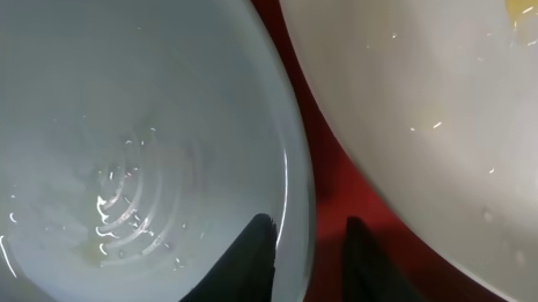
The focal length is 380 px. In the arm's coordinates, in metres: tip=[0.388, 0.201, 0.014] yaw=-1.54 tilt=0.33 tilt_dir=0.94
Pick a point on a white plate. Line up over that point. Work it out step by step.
White plate: at (472, 115)
Where the gripper would land: (319, 204)
Gap right in the picture ~ 0.039 m
Gap up in the picture ~ 0.030 m
Picture right, in the arm's axes = (cos(yaw), sin(yaw)) = (cos(-1.54), sin(-1.54)) = (0.031, -1.000)
Picture up, in the arm's axes = (-sin(yaw), cos(yaw)) = (1.000, 0.031)
Move = gap right * picture right + gap up * picture up = 0.039 * (0.031, -1.000) + 0.030 * (1.000, 0.031) = (0.031, -0.038) m
Goal = tip + move = (0.388, 0.201) + (0.031, -0.038) = (0.419, 0.163) m
Length of the move = sqrt(0.031**2 + (-0.038)**2) = 0.049 m
Lined up to begin with (within 0.02 m)? 0.049 >= 0.02, so no
